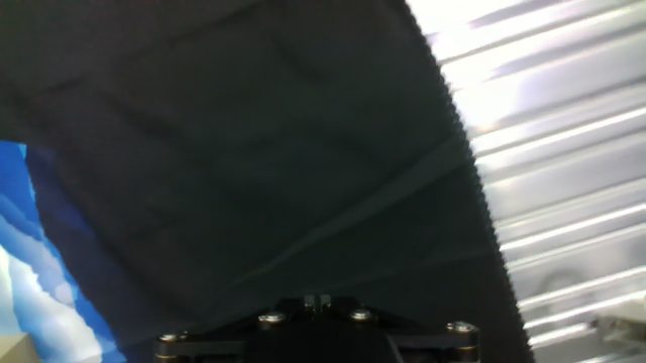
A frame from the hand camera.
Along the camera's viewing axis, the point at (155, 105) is 35 cm out.
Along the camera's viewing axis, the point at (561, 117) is 35 cm out.
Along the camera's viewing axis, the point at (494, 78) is 35 cm out.
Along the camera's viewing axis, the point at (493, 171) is 36 cm out.
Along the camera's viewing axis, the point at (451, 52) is 34 cm out.
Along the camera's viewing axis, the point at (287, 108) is 35 cm out.
